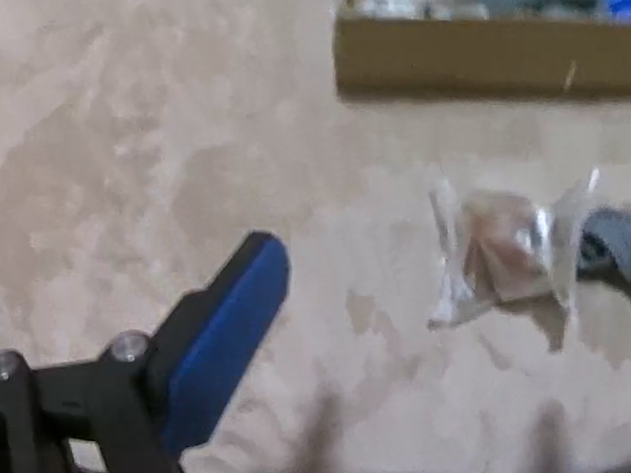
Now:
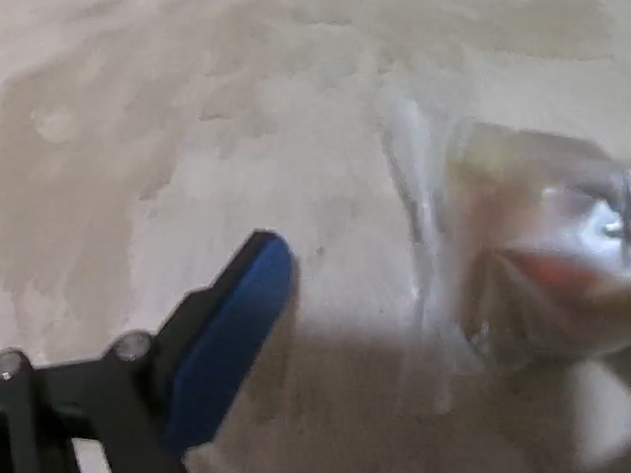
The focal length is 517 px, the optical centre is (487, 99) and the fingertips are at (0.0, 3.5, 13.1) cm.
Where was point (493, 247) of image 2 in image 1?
[479, 237]
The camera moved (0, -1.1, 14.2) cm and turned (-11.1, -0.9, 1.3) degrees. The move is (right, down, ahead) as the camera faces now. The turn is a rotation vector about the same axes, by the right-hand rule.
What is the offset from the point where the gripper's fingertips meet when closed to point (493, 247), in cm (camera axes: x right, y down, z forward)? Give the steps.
In image 1: (479, 237)
Lens distortion: small
With the camera's turn undone = (479, 237) rotated by (11.1, 0.9, -1.3) degrees = (489, 134)
Parallax in y = 134 − 247 = -113 px
Pixels from centre = 134 − 99 = 35 px
Depth = (focal length × move down − pixels from centre × move ahead) ÷ parallax = (517 × (-1.1) − 35 × 14.2) ÷ (-113) = (-568.7 − 497) ÷ (-113) = -1065.7 ÷ (-113) = 9.4 cm
Right of the camera = (x − centre x) × depth ÷ focal length = (493 − 487) × 9.4 ÷ 517 = 0.1 cm
Down from the camera = (y − centre y) × depth ÷ focal length = (247 − 99) × 9.4 ÷ 517 = 2.7 cm
Offset = (right, down, depth) − fingertips = (0.1, 2.7, 9.4) − (0.0, 3.5, 13.1) = (0.1, -0.8, -3.7) cm
Between the fingers? maybe
